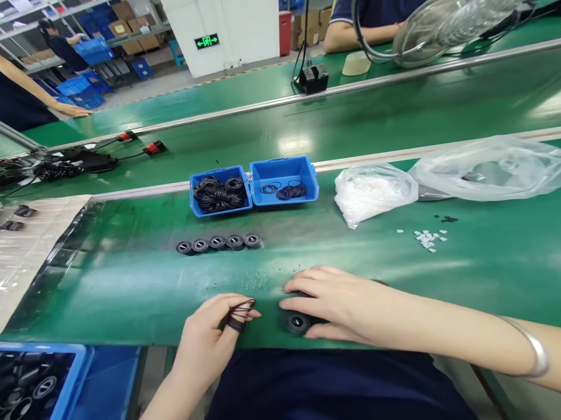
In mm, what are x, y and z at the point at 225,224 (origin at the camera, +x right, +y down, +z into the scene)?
(-117, 41, 378)

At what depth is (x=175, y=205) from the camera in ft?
1.342

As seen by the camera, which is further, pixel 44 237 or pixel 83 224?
pixel 83 224

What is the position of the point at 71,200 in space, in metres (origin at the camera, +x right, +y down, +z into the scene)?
(-0.527, -0.032, 0.365)

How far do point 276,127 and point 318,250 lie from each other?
561mm

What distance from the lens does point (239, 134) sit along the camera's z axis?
62.2cm

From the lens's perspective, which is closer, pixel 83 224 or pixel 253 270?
pixel 253 270

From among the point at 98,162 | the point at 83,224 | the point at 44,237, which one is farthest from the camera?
the point at 98,162

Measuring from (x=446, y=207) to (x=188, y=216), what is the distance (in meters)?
0.486

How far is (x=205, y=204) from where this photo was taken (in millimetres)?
345

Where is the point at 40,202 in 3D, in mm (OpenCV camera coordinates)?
(-652, -27, 372)

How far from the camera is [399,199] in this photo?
1.066 feet

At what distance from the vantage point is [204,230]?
0.367 meters

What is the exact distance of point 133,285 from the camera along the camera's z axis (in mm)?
298

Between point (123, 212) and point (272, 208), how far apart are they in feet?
1.270

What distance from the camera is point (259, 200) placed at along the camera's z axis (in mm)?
407

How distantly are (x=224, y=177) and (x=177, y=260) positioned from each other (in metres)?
0.249

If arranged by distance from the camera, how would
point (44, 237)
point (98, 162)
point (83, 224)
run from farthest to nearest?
point (98, 162) → point (83, 224) → point (44, 237)

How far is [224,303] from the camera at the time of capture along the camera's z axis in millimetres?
229

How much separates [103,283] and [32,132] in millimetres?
1654

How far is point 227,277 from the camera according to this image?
312 mm

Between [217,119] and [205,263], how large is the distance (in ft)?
2.124
